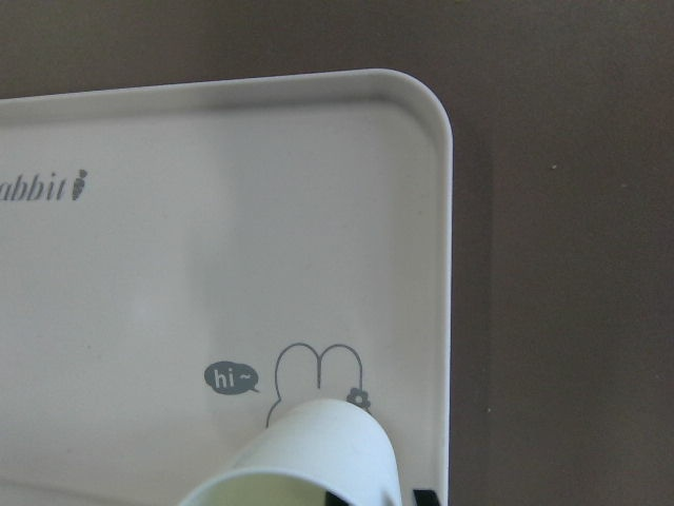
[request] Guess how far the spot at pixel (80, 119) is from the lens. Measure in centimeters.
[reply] approx. 26.3 centimeters
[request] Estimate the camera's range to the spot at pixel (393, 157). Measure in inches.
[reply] approx. 8.7 inches
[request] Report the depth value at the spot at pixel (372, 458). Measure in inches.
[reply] approx. 7.3 inches
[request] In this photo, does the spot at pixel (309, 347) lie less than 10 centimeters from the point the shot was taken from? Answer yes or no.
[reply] no
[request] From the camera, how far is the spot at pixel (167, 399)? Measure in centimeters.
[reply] approx. 24.6 centimeters
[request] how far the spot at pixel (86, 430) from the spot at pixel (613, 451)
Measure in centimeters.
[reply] approx. 25.3 centimeters
